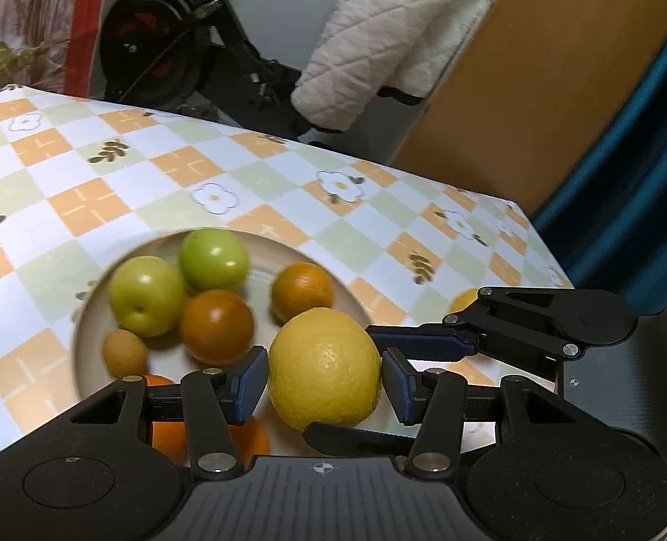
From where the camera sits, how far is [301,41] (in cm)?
114.0

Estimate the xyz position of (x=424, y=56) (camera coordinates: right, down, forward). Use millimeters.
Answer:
(210, -492, 713)

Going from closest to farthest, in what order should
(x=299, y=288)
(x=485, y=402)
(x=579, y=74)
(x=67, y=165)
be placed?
(x=485, y=402) → (x=299, y=288) → (x=67, y=165) → (x=579, y=74)

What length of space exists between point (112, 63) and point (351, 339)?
1.43 m

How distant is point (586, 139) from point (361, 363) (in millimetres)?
720

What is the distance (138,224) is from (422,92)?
29.19 inches

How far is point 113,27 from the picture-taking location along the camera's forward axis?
909 mm

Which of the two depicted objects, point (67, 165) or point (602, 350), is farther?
point (67, 165)

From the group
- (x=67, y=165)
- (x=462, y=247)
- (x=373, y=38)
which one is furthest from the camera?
(x=373, y=38)

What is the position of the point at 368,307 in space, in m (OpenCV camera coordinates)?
(0.030, 0.031, 0.309)

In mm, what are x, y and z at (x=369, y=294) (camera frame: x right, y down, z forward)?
(32, 21, 319)

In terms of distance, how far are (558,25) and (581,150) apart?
26.1cm

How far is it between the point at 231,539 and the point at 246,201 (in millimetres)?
315

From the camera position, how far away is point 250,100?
1.01 metres

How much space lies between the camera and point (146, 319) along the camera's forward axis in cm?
17.5

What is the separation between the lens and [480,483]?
0.05m

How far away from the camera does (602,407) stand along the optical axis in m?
0.10

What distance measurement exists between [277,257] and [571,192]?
2.189 ft

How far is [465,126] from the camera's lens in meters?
0.64

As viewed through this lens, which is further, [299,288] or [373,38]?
[373,38]

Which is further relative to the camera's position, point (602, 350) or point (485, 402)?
point (602, 350)

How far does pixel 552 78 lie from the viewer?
1.709 feet

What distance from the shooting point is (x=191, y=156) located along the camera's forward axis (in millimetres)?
340
